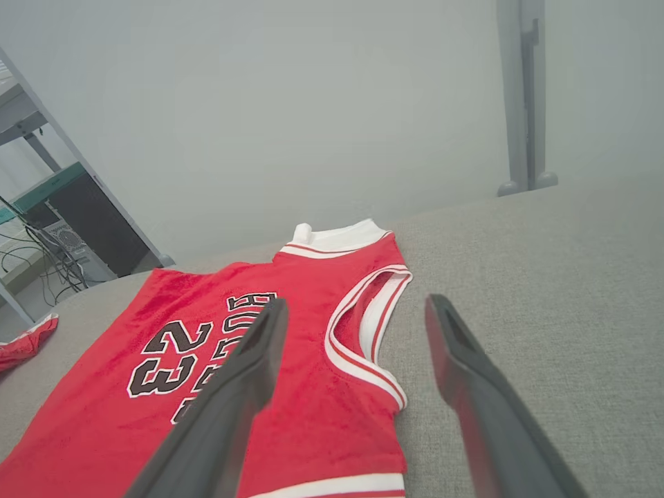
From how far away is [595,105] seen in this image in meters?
0.561

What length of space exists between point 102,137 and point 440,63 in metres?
0.738

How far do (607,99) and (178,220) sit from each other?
956 millimetres

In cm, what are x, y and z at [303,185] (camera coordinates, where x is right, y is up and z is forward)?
(-6.4, 14.0, 75.9)

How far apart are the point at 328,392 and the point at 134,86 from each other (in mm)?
729

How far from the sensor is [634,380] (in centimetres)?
19.9

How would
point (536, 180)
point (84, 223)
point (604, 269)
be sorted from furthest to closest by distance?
point (84, 223) > point (536, 180) > point (604, 269)

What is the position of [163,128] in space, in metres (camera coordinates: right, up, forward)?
(-0.358, 0.257, 0.740)

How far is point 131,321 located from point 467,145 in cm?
62.5

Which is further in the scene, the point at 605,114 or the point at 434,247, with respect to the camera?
the point at 605,114

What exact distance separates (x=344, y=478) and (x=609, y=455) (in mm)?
151

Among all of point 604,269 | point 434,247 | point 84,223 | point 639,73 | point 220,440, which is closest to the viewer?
point 220,440

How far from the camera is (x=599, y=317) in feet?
0.787

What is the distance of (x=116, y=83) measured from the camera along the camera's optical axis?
694 millimetres

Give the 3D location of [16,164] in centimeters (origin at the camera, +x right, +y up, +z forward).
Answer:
(-143.7, 38.6, 157.5)

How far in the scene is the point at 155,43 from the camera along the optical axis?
634mm

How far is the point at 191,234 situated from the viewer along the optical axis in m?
0.922

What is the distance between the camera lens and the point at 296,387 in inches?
10.72

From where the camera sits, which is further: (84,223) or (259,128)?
(84,223)

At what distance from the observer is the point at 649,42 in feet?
1.616

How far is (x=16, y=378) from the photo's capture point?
0.473 m

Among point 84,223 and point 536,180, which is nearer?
point 536,180

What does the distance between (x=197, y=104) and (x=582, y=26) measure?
0.693 m
